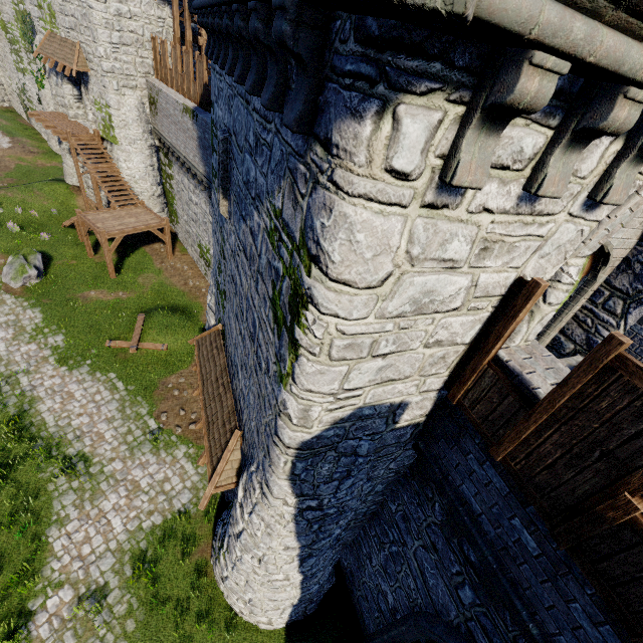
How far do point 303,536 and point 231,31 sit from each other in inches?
355

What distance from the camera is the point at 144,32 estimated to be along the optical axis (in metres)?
19.3

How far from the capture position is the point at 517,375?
4.25 metres

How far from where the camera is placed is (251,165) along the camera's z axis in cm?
523

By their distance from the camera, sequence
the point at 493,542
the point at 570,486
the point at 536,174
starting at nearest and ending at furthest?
the point at 536,174
the point at 570,486
the point at 493,542

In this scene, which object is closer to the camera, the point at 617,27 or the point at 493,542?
the point at 617,27

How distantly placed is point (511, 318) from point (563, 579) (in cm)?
321

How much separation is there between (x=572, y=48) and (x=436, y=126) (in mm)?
788

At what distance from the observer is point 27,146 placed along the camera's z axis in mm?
32656

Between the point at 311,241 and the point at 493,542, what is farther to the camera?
the point at 493,542

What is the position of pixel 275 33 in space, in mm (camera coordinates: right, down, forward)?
(-359, -2258, 2521)

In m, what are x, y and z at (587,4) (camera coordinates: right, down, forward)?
(1.46, -1.74, 1.77)

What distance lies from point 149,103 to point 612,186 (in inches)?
1046

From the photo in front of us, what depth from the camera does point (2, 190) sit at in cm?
2433

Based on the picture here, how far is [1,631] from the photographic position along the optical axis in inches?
347

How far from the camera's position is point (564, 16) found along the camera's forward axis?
173cm

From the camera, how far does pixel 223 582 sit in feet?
31.8

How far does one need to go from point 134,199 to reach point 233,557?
22660 mm

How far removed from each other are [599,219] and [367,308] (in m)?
2.95

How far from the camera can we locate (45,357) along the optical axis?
15578mm

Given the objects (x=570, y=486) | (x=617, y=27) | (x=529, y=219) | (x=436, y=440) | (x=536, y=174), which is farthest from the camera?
(x=436, y=440)

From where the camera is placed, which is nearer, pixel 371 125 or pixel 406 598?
pixel 371 125

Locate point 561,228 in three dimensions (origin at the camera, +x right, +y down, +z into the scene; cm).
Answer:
(267, -104, 358)
